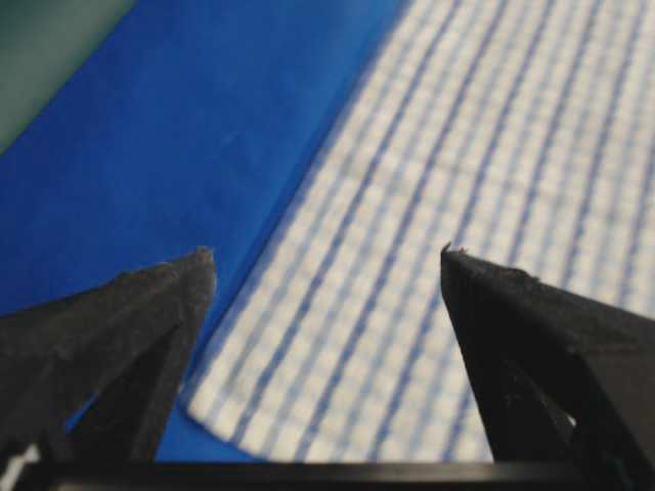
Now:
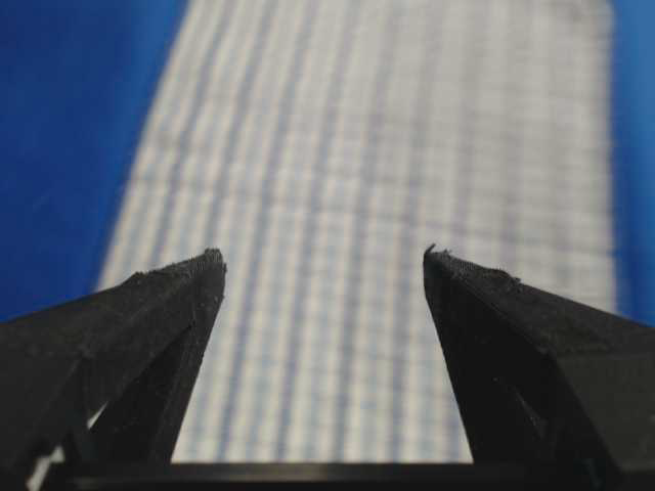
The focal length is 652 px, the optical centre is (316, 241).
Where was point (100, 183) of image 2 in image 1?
[284, 123]
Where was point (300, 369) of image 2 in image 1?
hidden
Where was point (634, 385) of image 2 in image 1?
on the gripper
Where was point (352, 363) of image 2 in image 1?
hidden
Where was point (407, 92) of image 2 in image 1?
[621, 95]
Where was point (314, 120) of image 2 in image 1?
[516, 104]
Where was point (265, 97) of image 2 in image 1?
[465, 74]
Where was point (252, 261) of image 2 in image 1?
[433, 228]
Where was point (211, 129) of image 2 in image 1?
[405, 93]
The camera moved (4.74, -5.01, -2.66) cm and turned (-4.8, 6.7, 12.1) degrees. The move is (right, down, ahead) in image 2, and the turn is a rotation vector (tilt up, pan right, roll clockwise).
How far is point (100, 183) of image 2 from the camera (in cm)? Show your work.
Match in image 1: (284, 123)
Lens distortion: small
Without the rotation = (284, 123) rotated by (4.8, -6.7, -12.1) degrees = (175, 82)
Disparity in y = 82 - 183 = -101 px
Pixels from centre = 82 - 241 = -159 px
Depth = (focal length * move down - pixels from centre * move ahead) / disparity = (652 * (-5.01) - (-159) * (-2.66)) / (-101) = (-3266.52 - 422.94) / (-101) = -3689.46 / (-101) = 36.5 cm
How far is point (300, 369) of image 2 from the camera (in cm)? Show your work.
Match in image 1: hidden, so can't triangulate
Depth by eye ~ 31.1 cm
